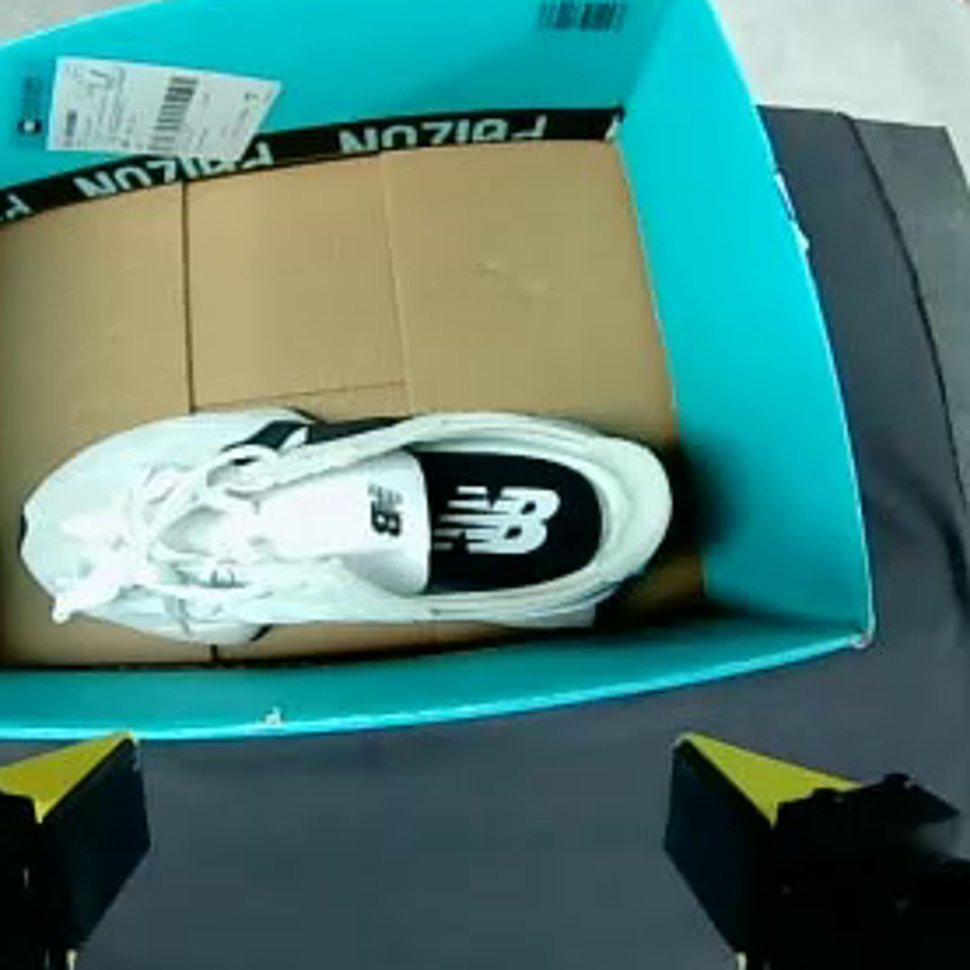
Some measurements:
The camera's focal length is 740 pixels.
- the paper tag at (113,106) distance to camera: 30.5 centimeters
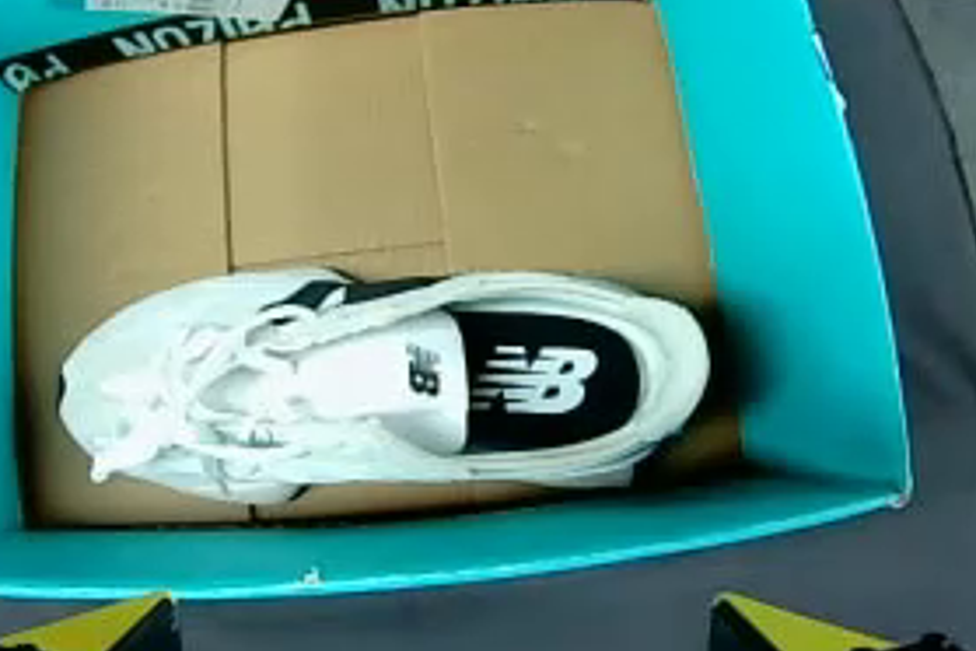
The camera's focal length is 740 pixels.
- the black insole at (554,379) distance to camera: 31.9 centimeters
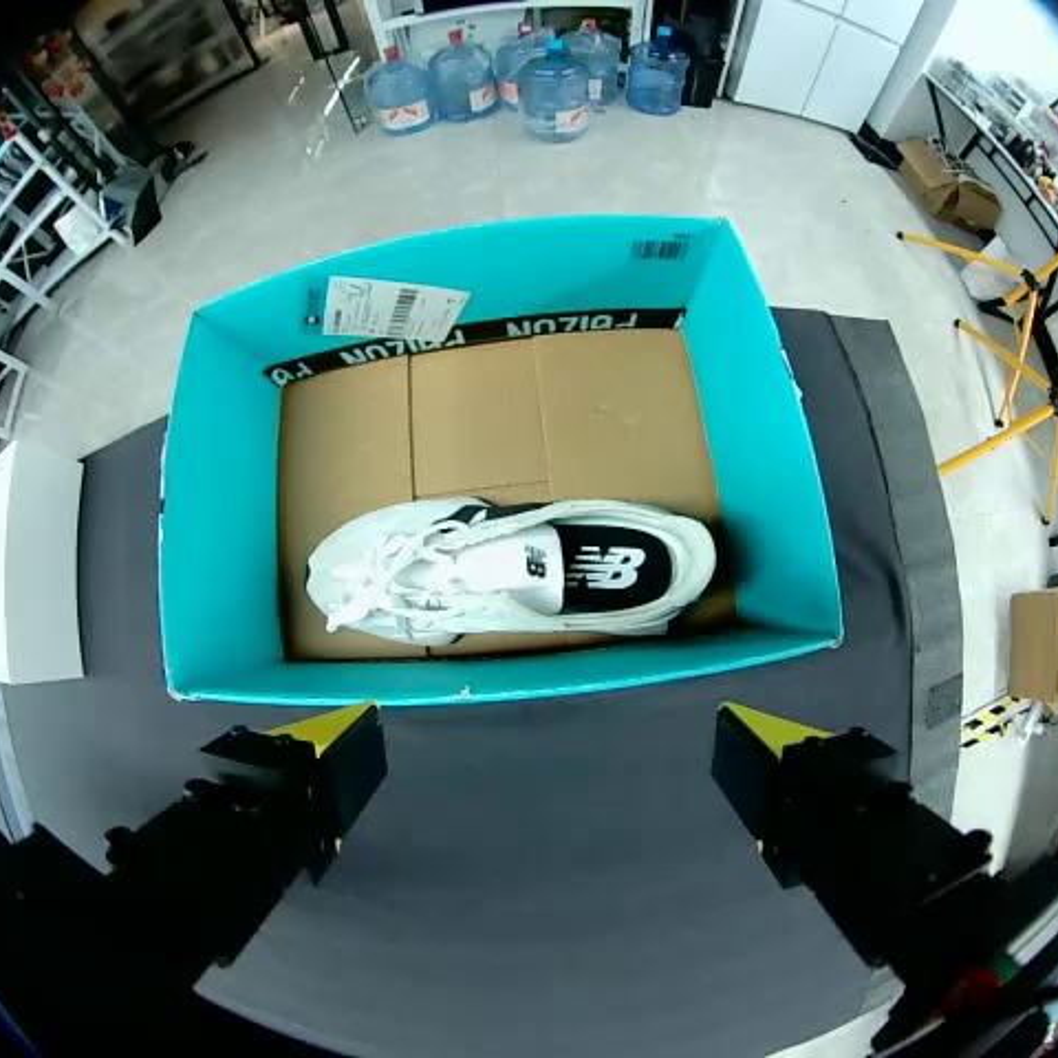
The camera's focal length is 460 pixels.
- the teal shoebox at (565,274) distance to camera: 30.6 centimeters
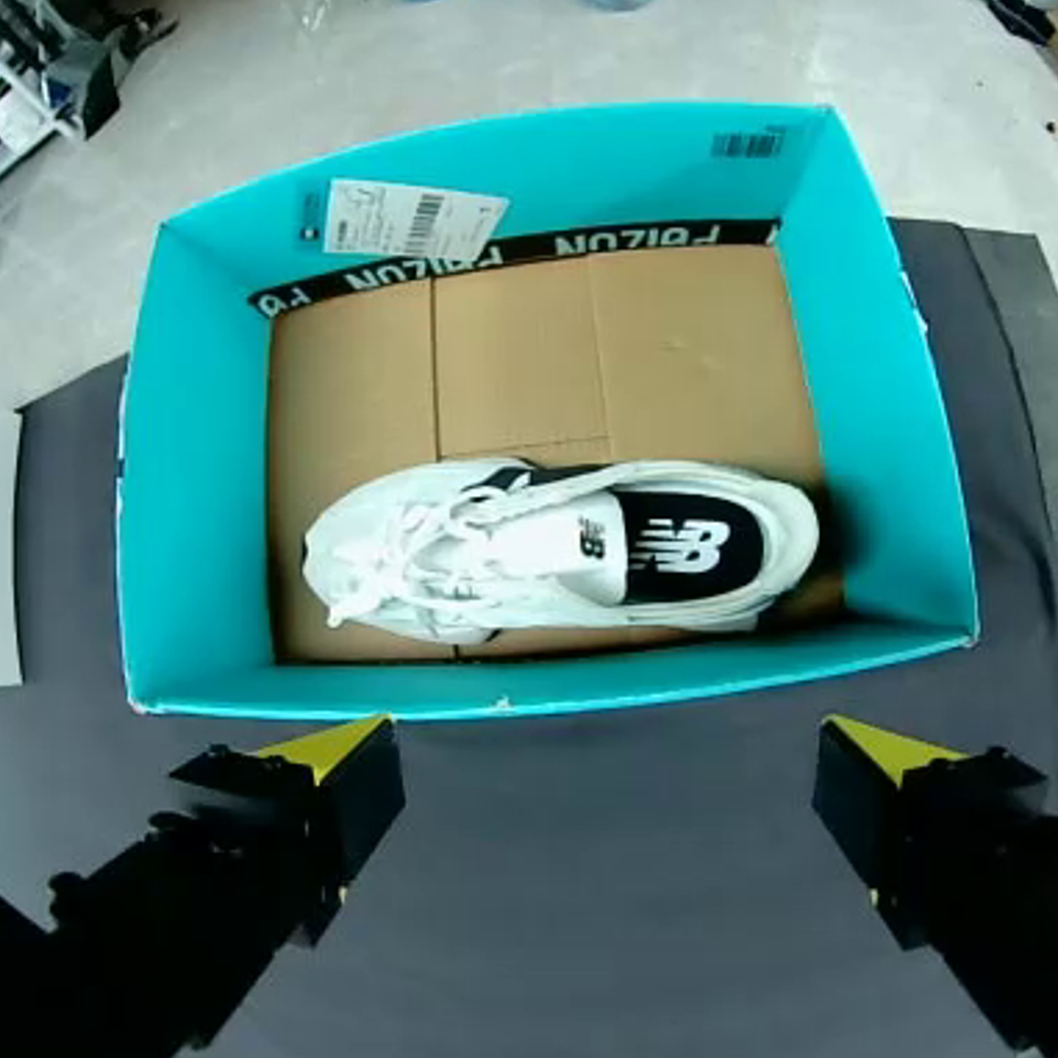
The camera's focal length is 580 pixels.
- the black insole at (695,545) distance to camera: 31.8 centimeters
